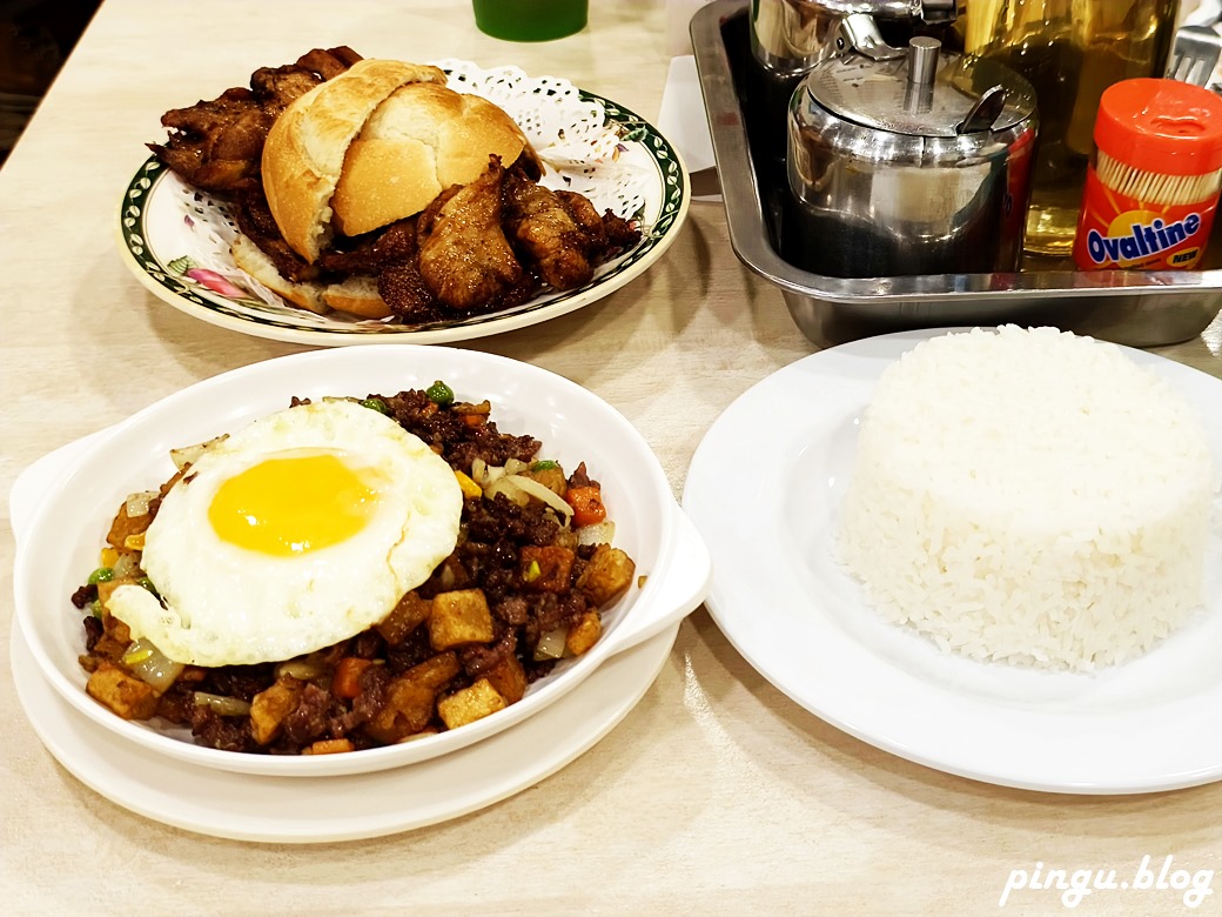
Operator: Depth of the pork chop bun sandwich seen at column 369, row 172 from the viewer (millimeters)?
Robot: The camera is 649 mm from the pork chop bun sandwich seen at column 369, row 172.
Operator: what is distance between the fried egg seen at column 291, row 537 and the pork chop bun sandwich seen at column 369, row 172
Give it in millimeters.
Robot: Approximately 213 mm.
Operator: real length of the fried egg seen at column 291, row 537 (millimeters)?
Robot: Roughly 105 mm.
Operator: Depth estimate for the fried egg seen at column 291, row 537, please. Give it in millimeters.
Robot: 484 mm.
